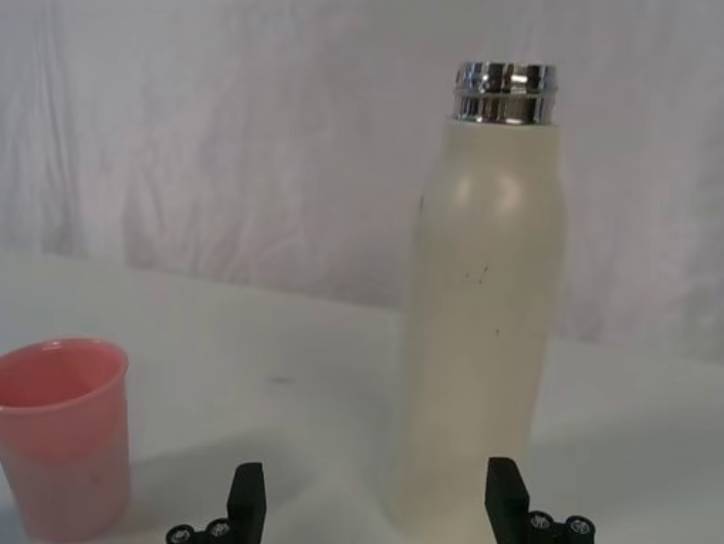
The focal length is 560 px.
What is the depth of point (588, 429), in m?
0.38
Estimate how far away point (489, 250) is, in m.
0.21
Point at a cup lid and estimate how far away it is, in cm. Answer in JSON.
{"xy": [54, 436], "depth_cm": 24.4}
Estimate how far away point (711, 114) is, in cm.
47.0
